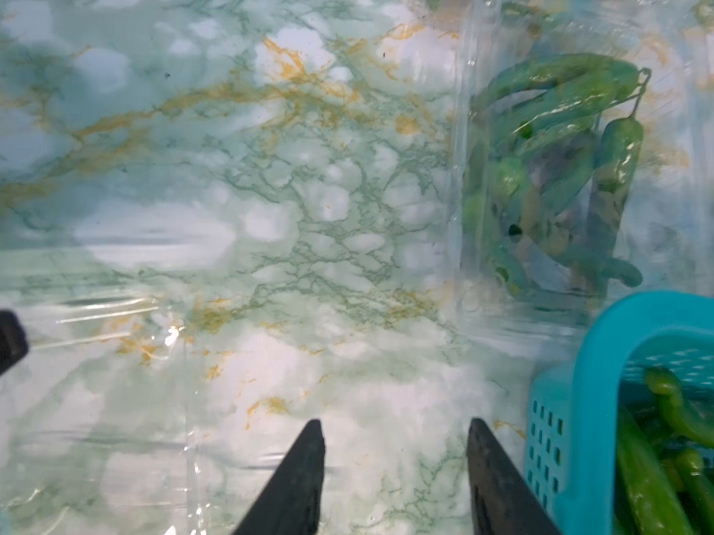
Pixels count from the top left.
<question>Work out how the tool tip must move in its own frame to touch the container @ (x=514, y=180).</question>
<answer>right by 66 millimetres, then up by 32 millimetres, then forward by 115 millimetres</answer>
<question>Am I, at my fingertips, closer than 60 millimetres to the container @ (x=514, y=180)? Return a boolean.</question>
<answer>false</answer>
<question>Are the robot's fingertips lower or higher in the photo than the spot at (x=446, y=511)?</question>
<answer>higher</answer>
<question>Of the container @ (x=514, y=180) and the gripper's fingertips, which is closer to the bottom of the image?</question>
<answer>the gripper's fingertips</answer>
